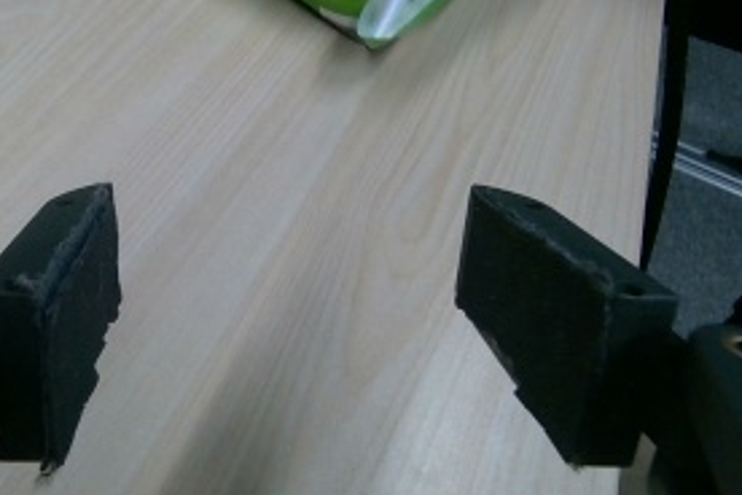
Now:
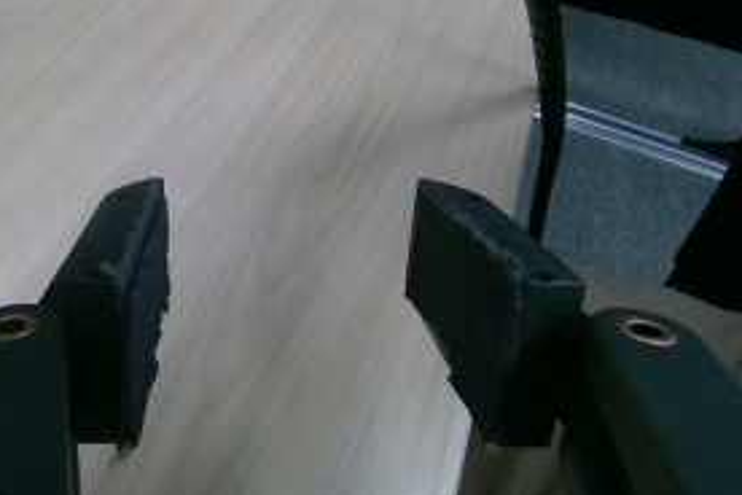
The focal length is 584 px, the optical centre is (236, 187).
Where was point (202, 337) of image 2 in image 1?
[280, 451]
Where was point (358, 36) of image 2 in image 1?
[445, 56]
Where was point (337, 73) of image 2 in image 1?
[423, 103]
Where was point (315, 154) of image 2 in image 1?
[404, 207]
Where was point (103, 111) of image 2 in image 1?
[154, 136]
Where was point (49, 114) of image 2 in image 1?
[90, 136]
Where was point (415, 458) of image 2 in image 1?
out of view
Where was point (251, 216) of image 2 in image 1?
[332, 286]
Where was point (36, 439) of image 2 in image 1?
on the gripper
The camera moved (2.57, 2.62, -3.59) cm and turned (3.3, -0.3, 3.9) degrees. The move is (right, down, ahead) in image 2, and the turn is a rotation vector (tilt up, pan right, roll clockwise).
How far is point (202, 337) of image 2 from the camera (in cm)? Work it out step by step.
Match in image 1: (280, 451)
Lens distortion: small
Without the rotation = (280, 451) rotated by (-3.3, 0.3, -3.9) degrees = (304, 489)
Disparity in y = 489 - 337 = 152 px
Pixels from centre = 489 - 187 = 302 px
Depth = (focal length · move down - pixels from centre · move ahead) / disparity = (584 · 2.62 - 302 · (-3.59)) / 152 = (1530.08 - (-1084.18)) / 152 = 2614.26 / 152 = 17.2 cm
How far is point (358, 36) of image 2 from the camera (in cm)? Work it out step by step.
Match in image 1: (445, 56)
Lens distortion: small
Without the rotation = (445, 56) rotated by (-3.3, 0.3, -3.9) degrees = (438, 77)
Disparity in x = 438 - 358 = 80 px
Pixels from centre = 438 - 236 = 202 px
Depth = (focal length · move right - pixels from centre · move ahead) / disparity = (584 · 2.57 - 202 · (-3.59)) / 80 = (1500.88 - (-725.18)) / 80 = 2226.06 / 80 = 27.8 cm
